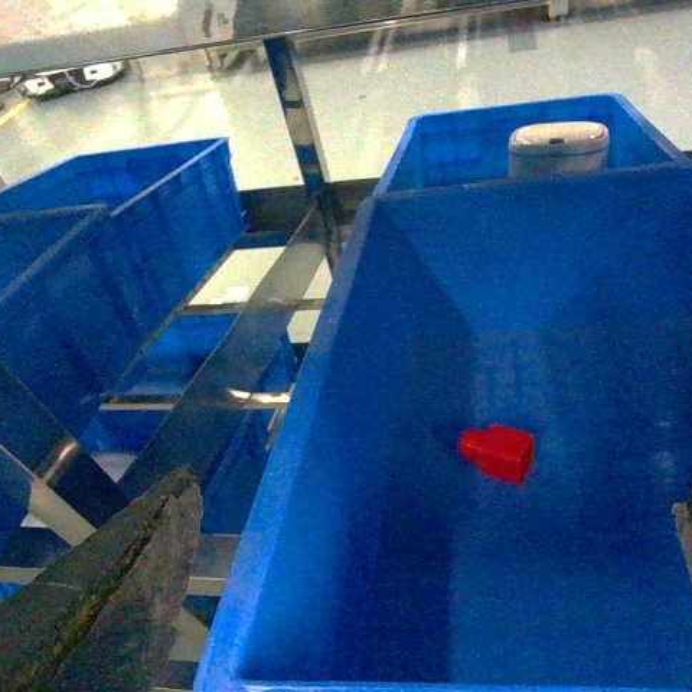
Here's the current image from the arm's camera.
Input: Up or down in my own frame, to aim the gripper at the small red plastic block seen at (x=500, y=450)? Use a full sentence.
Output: In the end effector's frame, pointing straight at the small red plastic block seen at (x=500, y=450) requires the gripper to move down.
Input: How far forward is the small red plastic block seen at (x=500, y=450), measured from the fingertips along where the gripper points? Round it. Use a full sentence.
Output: The small red plastic block seen at (x=500, y=450) lies ahead of the gripper tips, along the gripper axis, by 29 centimetres.
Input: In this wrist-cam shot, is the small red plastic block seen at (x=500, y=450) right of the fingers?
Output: yes
